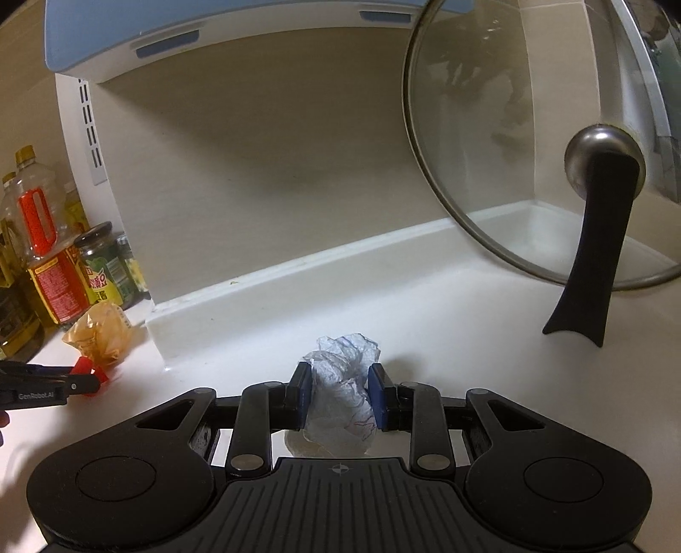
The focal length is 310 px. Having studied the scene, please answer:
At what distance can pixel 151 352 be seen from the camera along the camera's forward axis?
0.29m

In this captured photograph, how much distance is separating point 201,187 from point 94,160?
11.81 inches

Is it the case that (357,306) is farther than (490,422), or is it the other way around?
(357,306)

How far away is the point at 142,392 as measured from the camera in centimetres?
24.3

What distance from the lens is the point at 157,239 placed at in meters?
0.23

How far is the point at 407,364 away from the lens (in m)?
0.24

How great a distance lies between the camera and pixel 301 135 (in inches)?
9.40

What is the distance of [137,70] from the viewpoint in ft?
0.54

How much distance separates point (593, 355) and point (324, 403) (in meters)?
0.23

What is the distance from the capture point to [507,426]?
0.233ft

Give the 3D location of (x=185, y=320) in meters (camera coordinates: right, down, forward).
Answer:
(-0.133, 0.024, 0.260)

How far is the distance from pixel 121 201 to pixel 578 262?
35.7 cm

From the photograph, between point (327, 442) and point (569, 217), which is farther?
point (569, 217)

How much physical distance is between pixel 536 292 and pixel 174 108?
1.221 ft

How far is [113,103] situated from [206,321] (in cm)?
20.8

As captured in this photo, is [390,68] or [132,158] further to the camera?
[390,68]

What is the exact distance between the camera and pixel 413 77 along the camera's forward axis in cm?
20.7

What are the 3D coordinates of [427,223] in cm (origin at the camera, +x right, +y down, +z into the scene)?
(9.6, -7.2, 31.8)

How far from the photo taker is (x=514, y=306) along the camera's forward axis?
273mm

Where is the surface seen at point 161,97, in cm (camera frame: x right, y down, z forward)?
(-13.4, -15.1, 18.3)

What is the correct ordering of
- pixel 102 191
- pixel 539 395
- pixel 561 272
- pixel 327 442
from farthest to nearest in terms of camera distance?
pixel 102 191, pixel 561 272, pixel 539 395, pixel 327 442

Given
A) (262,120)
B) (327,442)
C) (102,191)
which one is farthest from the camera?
(102,191)

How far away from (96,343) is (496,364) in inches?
14.94
